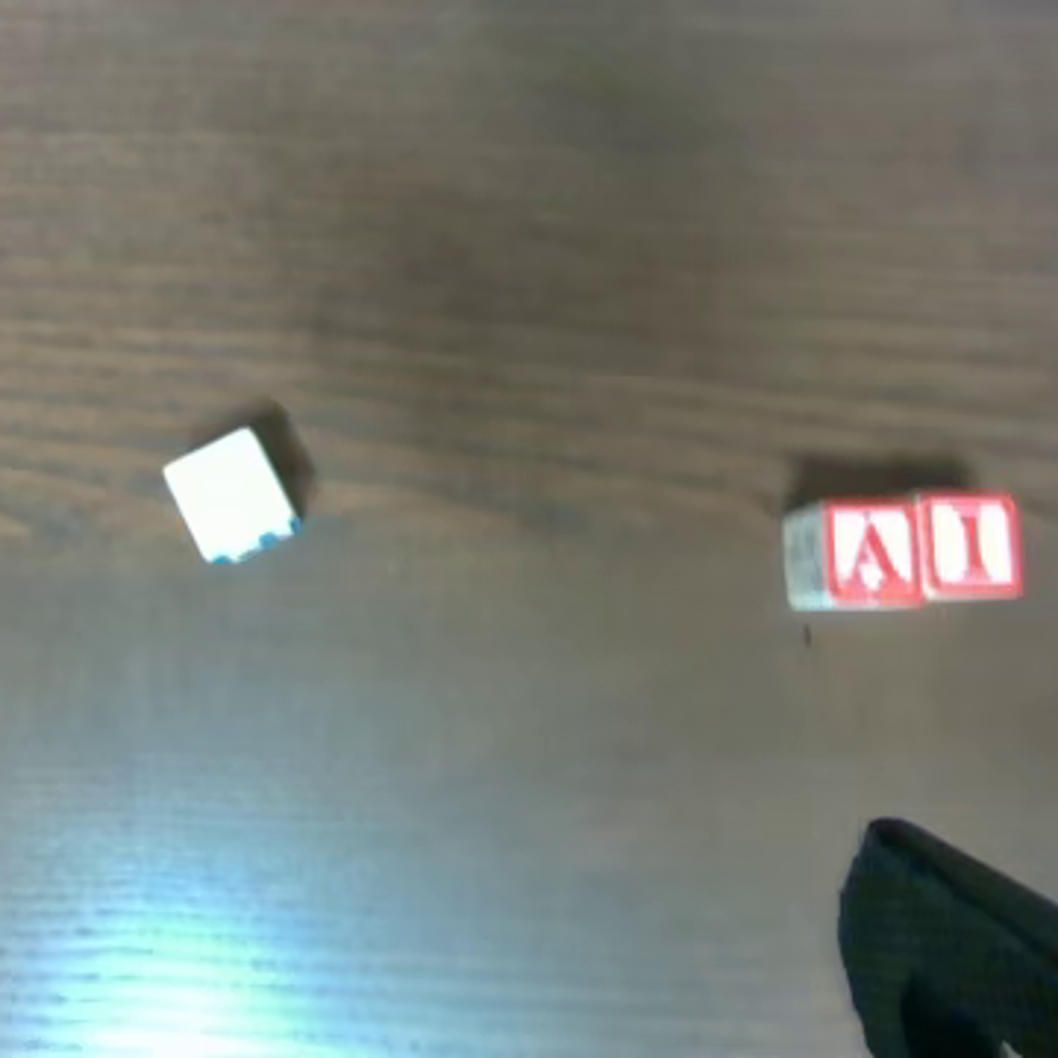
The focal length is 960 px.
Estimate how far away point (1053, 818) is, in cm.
30.8
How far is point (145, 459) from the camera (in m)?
0.32
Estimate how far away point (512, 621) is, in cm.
31.3
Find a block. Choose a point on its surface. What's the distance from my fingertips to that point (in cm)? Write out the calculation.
Where the fingertips would meet: pixel (385, 867), depth ≈ 9.5 cm
Block: pixel (221, 480), depth ≈ 28.6 cm
Ahead = object depth - fingertip depth = 28.6 - 9.5 = 19.1 cm
Right of the fingertips ≈ -5.1 cm
Down from the fingertips ≈ -4.8 cm
Distance = sqrt(ahead^2 + right^2 + down^2) = sqrt(19.1^2 + (-5.1)^2 + (-4.8)^2) = 20.3 cm
